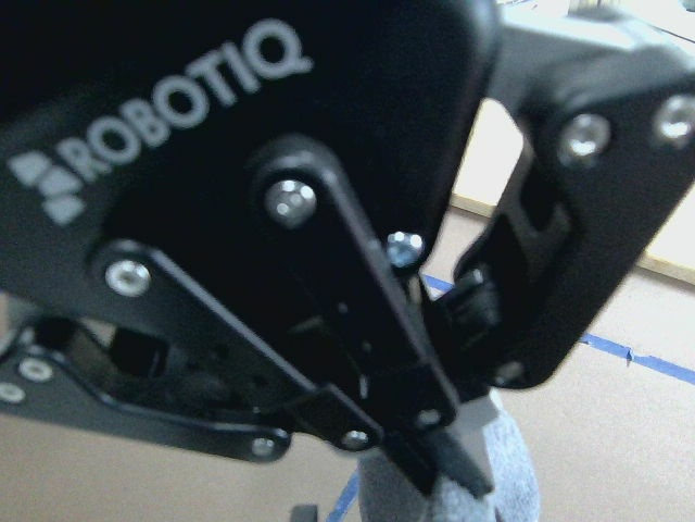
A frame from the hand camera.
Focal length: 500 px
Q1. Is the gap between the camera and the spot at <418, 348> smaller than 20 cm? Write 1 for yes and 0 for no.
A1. 1

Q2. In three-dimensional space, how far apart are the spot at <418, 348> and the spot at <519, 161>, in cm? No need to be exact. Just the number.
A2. 4

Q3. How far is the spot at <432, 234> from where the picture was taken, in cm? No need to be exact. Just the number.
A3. 8

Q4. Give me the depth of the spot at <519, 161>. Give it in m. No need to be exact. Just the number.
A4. 0.10

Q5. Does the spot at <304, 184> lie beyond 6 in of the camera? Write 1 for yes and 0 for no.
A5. 0

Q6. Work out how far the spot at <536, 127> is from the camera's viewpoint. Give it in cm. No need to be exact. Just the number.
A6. 7

